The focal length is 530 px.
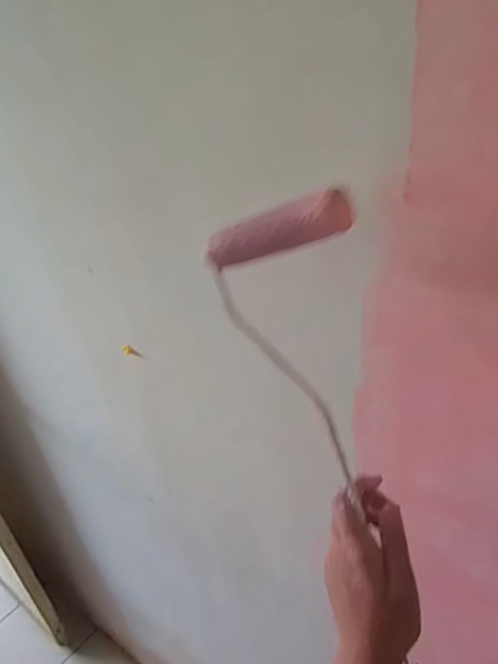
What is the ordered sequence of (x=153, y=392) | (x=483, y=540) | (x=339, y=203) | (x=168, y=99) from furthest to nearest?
(x=153, y=392), (x=168, y=99), (x=483, y=540), (x=339, y=203)

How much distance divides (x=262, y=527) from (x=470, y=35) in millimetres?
618

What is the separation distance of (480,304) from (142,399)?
0.488m

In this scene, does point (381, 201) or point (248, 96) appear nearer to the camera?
point (381, 201)

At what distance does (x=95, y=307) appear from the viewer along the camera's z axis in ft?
2.285

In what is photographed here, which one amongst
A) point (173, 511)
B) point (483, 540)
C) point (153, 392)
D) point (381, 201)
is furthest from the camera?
point (173, 511)

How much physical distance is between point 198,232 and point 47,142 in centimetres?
19.1

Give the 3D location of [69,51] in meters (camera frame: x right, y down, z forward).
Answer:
(-0.187, -0.292, 0.583)

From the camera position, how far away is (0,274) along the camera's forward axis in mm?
927

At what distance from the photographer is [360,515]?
0.400 metres

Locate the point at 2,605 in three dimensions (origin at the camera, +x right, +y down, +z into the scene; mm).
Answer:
(-984, 1094, 2044)

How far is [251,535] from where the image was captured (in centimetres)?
74.7

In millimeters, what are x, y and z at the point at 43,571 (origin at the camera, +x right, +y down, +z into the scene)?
(-611, 714, 1525)

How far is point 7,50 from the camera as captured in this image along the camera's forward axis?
580 millimetres

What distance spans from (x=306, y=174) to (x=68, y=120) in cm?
27.6

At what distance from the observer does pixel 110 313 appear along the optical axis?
0.689 meters

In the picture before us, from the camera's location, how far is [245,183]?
2.135 feet

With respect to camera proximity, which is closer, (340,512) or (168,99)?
(340,512)

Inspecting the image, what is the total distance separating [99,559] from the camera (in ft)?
4.329

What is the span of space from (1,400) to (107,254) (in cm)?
87.7

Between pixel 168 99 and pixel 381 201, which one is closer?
pixel 381 201

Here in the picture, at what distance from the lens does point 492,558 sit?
1.505 feet

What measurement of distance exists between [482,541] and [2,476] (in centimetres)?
127.0
